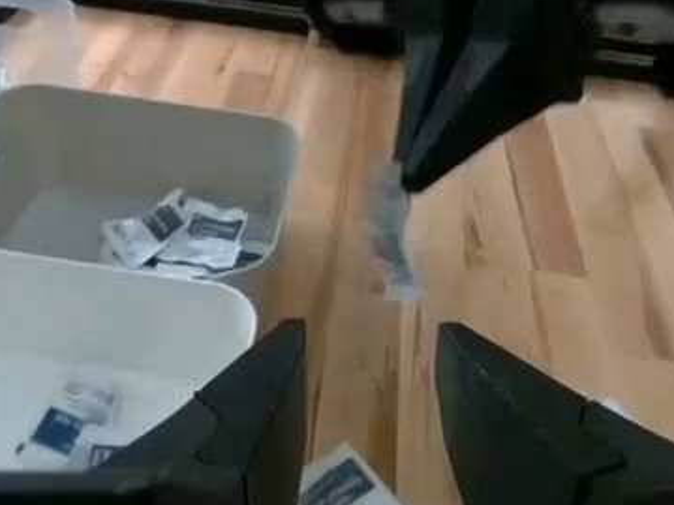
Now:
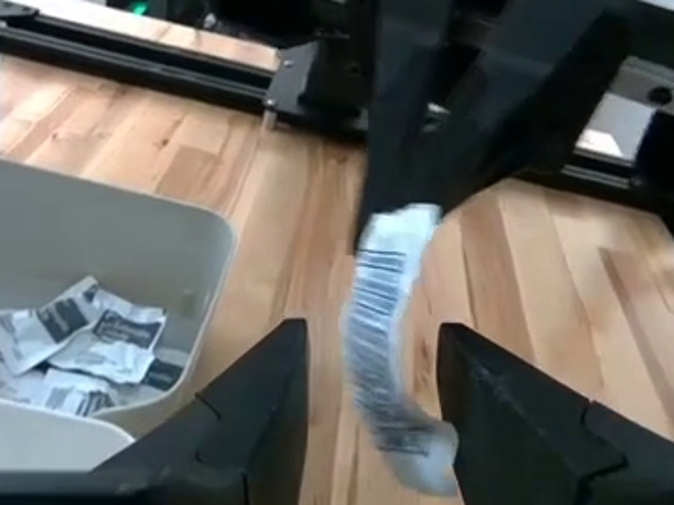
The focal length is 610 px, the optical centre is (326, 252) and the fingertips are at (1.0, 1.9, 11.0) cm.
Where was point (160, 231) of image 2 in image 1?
[235, 142]
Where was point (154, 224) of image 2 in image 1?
[230, 136]
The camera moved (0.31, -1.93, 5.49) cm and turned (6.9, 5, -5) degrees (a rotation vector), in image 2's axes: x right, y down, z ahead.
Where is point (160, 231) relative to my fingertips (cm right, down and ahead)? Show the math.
Same point in image 1: (235, 142)
Lens distortion: small
With the camera's turn undone = (235, 142) rotated by (-6.9, -5, 5) degrees = (188, 206)
Shift in x = 188 - 160 = 28 px
Pixels from centre = 188 - 326 = -138 px
Depth = (focal length × move right - pixels from centre × move ahead) / shift = (610 × 0.31 - (-138) × 5.49) / 28 = (189.1 - (-757.62)) / 28 = 946.72 / 28 = 33.8 cm
Right of the camera = (x - centre x) × depth / focal length = (160 - 326) × 33.8 / 610 = -9.2 cm
Down from the camera = (y - centre y) × depth / focal length = (231 - 252) × 33.8 / 610 = -1.2 cm
Offset = (right, down, depth) - fingertips = (-9.2, -1.2, 33.8) - (1.0, 1.9, 11.0) = (-10.2, -3.1, 22.8) cm
Between the fingers? no
